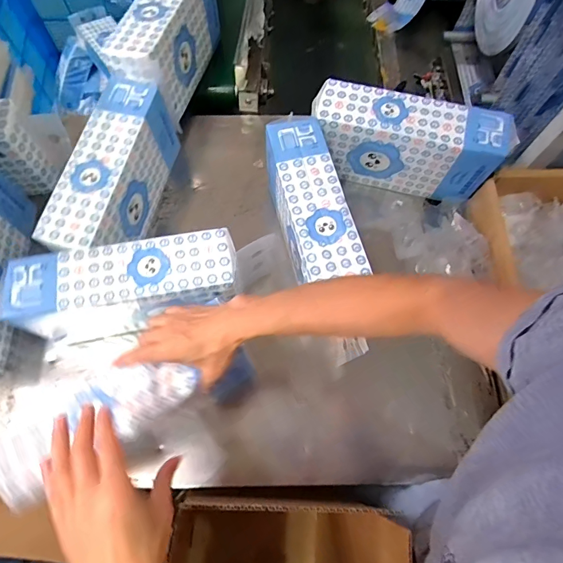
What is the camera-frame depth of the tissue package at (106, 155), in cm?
70.8
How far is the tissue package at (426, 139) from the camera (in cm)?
74.7
